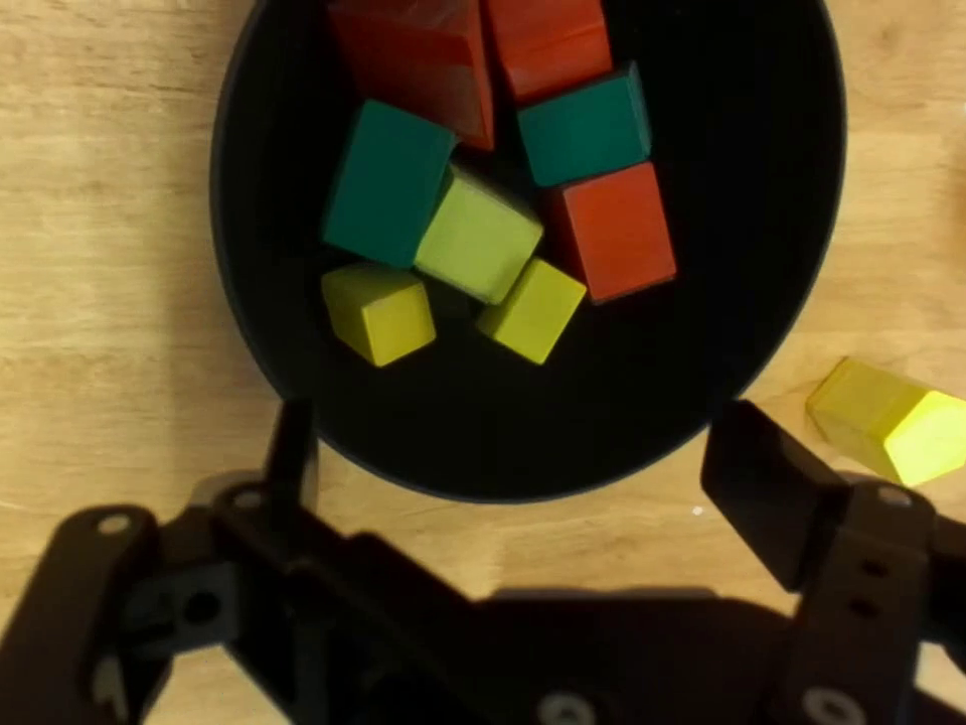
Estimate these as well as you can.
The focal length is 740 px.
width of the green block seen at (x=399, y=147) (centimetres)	3
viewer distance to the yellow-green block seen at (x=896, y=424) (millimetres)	269
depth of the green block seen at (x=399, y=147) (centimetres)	20
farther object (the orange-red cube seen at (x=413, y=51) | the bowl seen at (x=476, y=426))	bowl
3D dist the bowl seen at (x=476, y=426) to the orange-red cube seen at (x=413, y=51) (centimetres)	11
